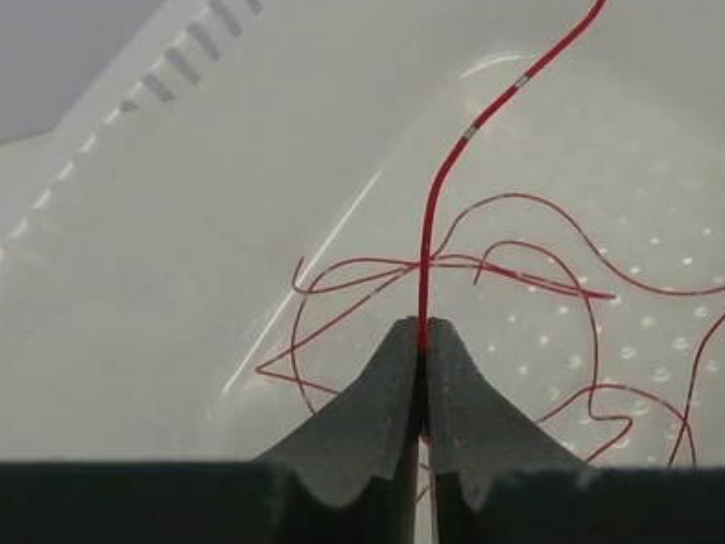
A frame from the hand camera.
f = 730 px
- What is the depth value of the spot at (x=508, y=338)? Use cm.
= 34.9
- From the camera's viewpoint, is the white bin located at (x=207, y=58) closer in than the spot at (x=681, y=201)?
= yes
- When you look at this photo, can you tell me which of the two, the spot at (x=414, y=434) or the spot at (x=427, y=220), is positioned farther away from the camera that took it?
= spot at (x=427, y=220)
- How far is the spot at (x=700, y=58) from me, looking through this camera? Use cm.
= 32.5
